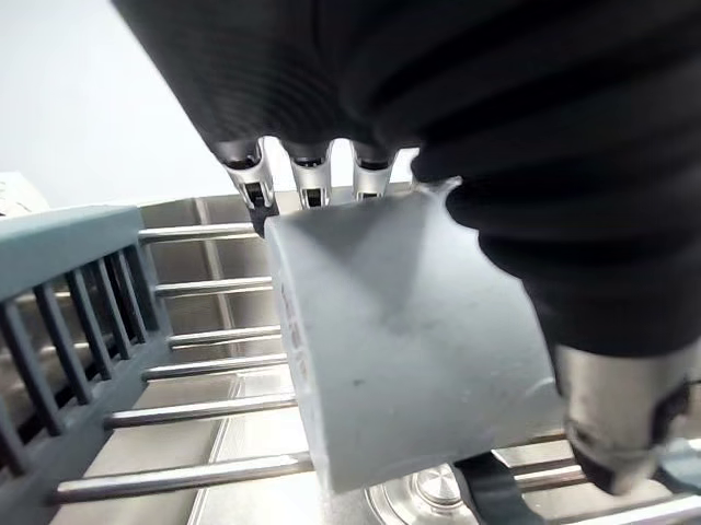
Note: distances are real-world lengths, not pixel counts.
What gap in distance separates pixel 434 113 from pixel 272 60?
35 millimetres

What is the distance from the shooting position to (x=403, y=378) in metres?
0.09

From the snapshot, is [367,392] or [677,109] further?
[367,392]

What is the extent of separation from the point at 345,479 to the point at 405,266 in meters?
0.06

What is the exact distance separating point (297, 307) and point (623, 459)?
8.2 cm

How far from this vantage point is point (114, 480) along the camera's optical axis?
0.365 ft

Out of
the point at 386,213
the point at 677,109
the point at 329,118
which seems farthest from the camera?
the point at 386,213

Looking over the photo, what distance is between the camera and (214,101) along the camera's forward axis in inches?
3.11

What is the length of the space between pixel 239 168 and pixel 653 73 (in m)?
0.11

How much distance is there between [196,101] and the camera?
8.0 centimetres

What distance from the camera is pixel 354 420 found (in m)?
0.08

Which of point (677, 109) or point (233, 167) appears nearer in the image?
point (677, 109)

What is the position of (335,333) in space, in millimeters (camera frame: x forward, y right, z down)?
(86, -6, 17)

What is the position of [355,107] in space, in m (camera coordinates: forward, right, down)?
(0.066, -0.001, -0.032)

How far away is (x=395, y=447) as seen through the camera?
0.09 meters

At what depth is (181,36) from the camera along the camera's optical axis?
0.207 feet

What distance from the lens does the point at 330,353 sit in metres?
0.09

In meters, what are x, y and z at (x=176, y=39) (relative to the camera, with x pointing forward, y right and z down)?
(0.064, -0.035, -0.044)

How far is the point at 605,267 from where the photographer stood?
0.05 metres

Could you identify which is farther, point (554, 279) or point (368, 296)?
point (368, 296)

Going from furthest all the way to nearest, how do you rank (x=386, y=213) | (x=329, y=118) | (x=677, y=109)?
1. (x=386, y=213)
2. (x=329, y=118)
3. (x=677, y=109)

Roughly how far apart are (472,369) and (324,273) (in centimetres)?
4.7

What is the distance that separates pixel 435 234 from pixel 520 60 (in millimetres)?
53
